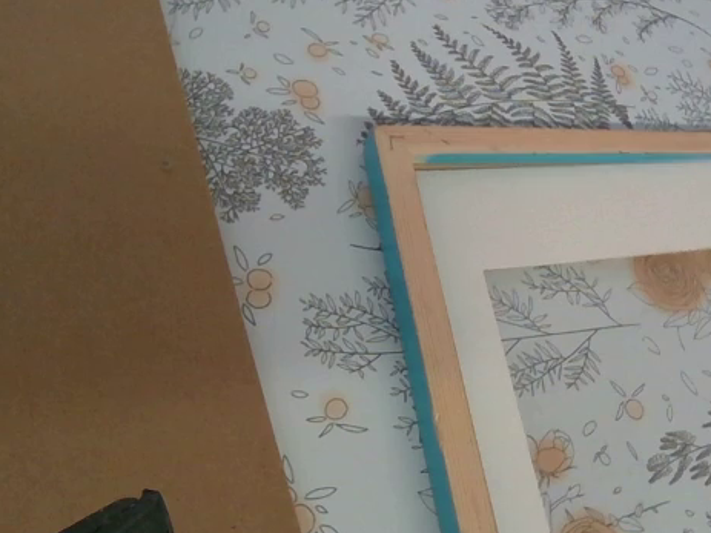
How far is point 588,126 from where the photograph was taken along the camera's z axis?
34.1 centimetres

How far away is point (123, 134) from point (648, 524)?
26.3 centimetres

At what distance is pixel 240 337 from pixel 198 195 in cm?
6.0

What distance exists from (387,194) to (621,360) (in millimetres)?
128

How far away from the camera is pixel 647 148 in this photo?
0.317 metres

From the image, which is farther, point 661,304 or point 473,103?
point 473,103

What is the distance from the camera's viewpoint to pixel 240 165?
288mm

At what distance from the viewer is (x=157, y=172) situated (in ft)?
0.897

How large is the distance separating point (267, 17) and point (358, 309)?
150 millimetres

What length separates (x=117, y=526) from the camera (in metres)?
0.088

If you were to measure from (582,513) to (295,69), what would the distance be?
0.231 meters

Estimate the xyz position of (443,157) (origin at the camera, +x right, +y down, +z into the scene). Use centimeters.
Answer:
(3.9, -4.7, 28.9)

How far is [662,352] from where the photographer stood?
0.291 metres

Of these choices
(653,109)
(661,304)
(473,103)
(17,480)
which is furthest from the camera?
(653,109)

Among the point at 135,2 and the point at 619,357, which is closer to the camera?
the point at 619,357

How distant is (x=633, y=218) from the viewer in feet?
1.050

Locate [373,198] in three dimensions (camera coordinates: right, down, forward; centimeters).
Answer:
(0.9, -2.9, 29.0)

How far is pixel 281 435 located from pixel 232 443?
18 millimetres

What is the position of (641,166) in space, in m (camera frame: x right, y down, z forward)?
(0.151, -0.053, 0.335)

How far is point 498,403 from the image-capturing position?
0.871ft

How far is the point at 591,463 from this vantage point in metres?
0.262

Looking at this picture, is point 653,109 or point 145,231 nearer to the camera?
point 145,231

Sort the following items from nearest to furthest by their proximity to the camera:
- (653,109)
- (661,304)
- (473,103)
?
(661,304) → (473,103) → (653,109)
